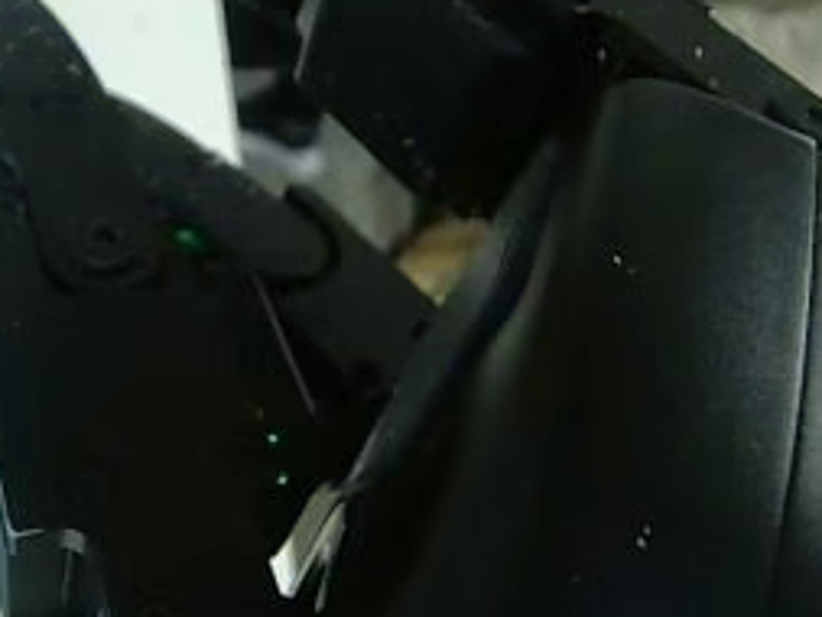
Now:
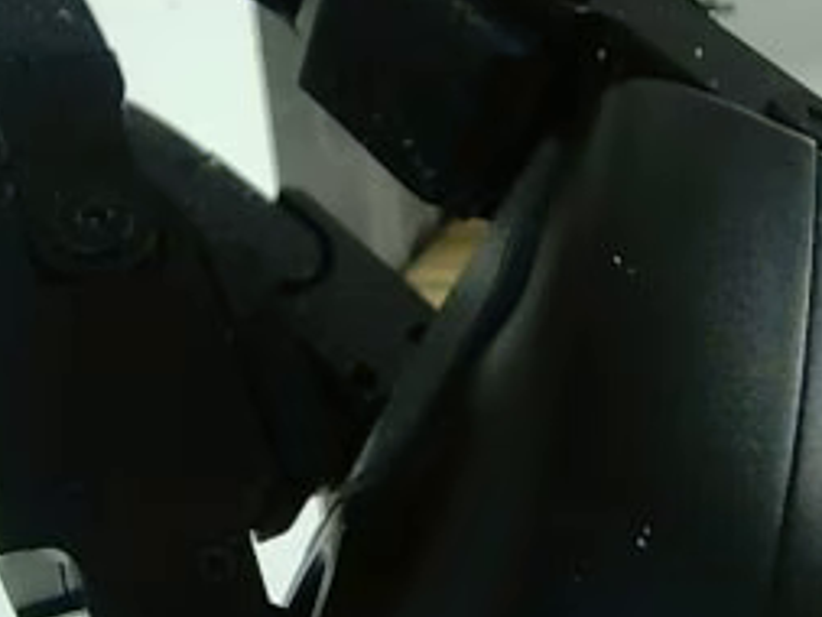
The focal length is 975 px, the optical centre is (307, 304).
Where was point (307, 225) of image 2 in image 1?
on the gripper
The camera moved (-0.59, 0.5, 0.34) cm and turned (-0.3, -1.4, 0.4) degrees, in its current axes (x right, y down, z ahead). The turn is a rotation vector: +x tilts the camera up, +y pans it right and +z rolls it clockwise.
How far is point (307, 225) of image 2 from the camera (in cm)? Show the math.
Same point in image 1: it moves with the camera, so can't triangulate
Depth ≈ 9.8 cm
